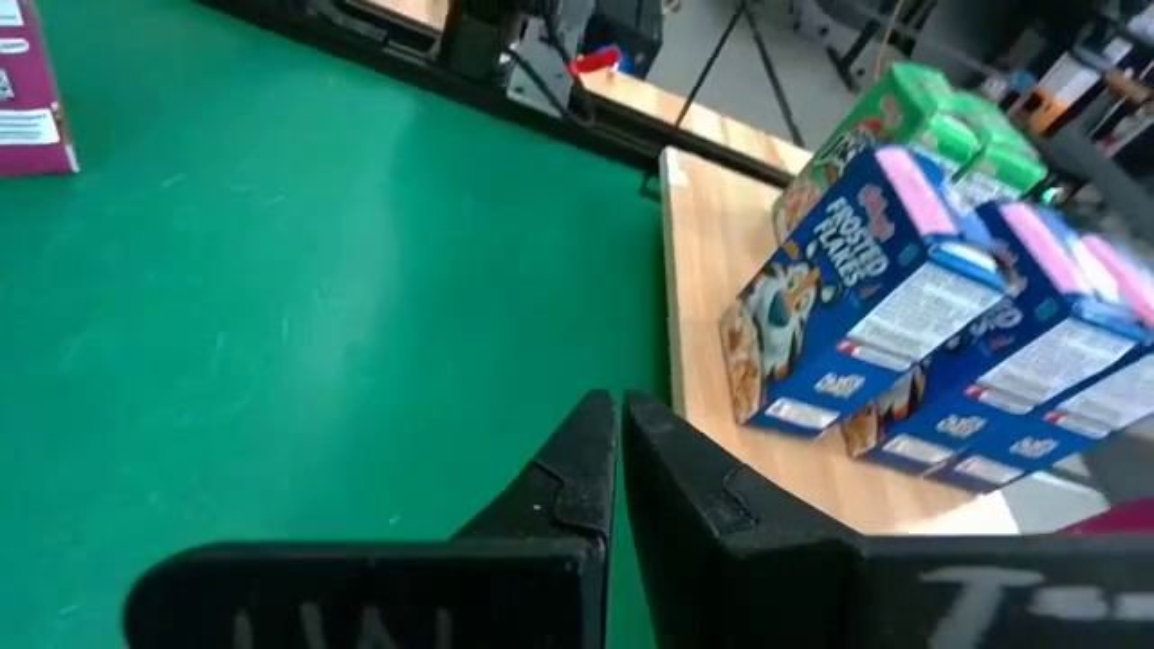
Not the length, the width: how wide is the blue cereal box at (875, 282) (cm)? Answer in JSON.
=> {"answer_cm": 7.9}
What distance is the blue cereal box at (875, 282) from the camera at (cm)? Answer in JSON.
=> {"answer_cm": 21.9}
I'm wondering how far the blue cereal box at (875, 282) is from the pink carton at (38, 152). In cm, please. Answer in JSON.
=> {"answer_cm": 37.7}
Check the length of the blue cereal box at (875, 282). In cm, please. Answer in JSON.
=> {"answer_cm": 12.4}
